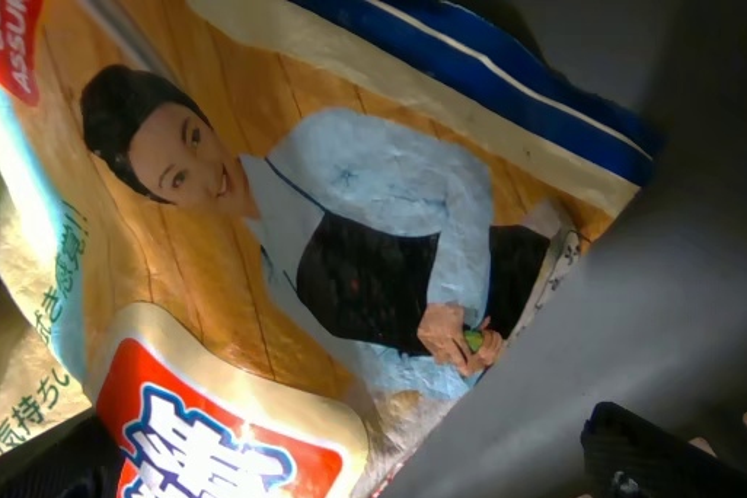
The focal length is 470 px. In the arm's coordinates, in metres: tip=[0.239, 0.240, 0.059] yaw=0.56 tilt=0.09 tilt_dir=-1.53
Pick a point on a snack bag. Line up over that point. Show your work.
Snack bag: pixel (316, 181)
Spot straight below the gripper: (346, 430)
Error right in the image ≈ -0.005 m
Error up in the image ≈ 0.048 m
Image right, in the arm's axes = (cos(yaw), sin(yaw)) = (cos(0.56), sin(0.56)) = (0.847, 0.531)
Image up, in the arm's axes = (-sin(yaw), cos(yaw)) = (-0.531, 0.847)
Move = error right × image right + error up × image up = -0.005 × (0.847, 0.531) + 0.048 × (-0.531, 0.847) = (-0.030, 0.038) m
Goal = tip + move = (0.239, 0.240) + (-0.030, 0.038) = (0.209, 0.278) m
Length of the move = √((-0.030)² + 0.038²) = 0.048 m
Lined up before moving (within 0.02 m)? 0.048 ≥ 0.02, so no
